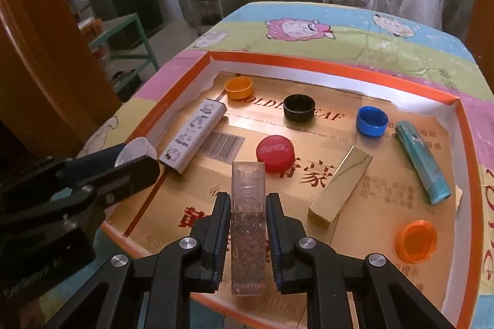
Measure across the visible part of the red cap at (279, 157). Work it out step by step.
Real span: about 3.1 cm
Opposite edges: (261, 140), (290, 168)
Span in pixels = sqrt((290 - 261)^2 + (168 - 140)^2) = 40 px
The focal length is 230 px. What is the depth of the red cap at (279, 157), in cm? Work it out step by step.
Depth = focal length * real span / span in pixels = 230 * 3.1 / 40 = 17.8 cm
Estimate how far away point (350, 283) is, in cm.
6.3
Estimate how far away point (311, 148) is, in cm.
18.1
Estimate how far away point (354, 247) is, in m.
0.128
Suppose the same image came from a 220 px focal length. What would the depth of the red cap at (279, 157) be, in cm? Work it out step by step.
Depth = focal length * real span / span in pixels = 220 * 3.1 / 40 = 17.1 cm
